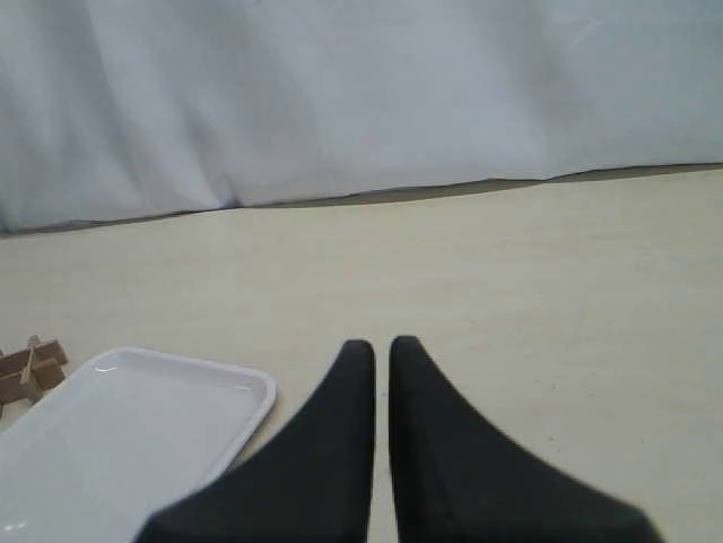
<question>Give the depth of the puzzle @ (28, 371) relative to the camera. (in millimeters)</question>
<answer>Estimated at 479 mm.</answer>
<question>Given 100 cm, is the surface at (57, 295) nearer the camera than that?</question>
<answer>Yes</answer>
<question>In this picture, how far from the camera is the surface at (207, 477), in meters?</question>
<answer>0.359 m, roughly.</answer>
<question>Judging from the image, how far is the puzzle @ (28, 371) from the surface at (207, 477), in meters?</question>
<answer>Roughly 0.224 m in a straight line.</answer>
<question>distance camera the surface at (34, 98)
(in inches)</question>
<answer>Estimated at 27.0 in.</answer>
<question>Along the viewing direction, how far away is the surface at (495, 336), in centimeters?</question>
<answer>44.2 cm or so.</answer>
